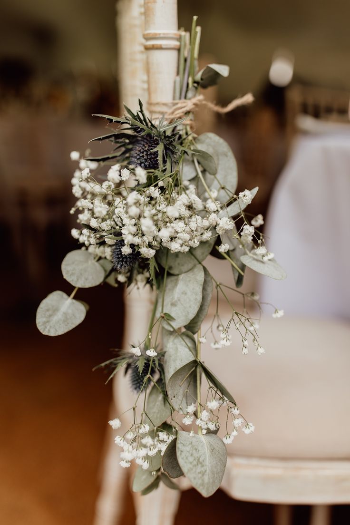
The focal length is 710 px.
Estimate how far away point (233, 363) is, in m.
0.843
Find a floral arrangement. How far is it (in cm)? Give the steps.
Pixel: (169, 254)
Opposite edges: (176, 486), (194, 19)
Size in the image = sqrt((194 - 176)**2 + (486 - 19)**2) = 467 px
Real size ~ 41.0 cm
Distance = focal length * real size / size in the image = 710 * 41.0 / 467 = 62.3 cm
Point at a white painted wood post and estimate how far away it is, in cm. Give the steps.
Pixel: (160, 92)
Opposite edges: (156, 521), (160, 0)
Size in the image = sqrt((160 - 156)**2 + (521 - 0)**2) = 521 px
Real size ~ 48.6 cm
Distance = focal length * real size / size in the image = 710 * 48.6 / 521 = 66.2 cm
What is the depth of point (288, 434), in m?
0.721
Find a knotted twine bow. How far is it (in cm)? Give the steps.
Pixel: (194, 104)
Opposite edges: (150, 111), (253, 99)
Size in the image = sqrt((253 - 150)**2 + (111 - 99)**2) = 104 px
Real size ~ 9.6 cm
Distance = focal length * real size / size in the image = 710 * 9.6 / 104 = 65.5 cm
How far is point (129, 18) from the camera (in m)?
0.721
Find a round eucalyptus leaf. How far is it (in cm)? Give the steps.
Pixel: (222, 166)
Opposite edges: (210, 132), (229, 198)
Size in the image = sqrt((229 - 210)**2 + (198 - 132)**2) = 69 px
Real size ~ 6.4 cm
Distance = focal length * real size / size in the image = 710 * 6.4 / 69 = 65.9 cm
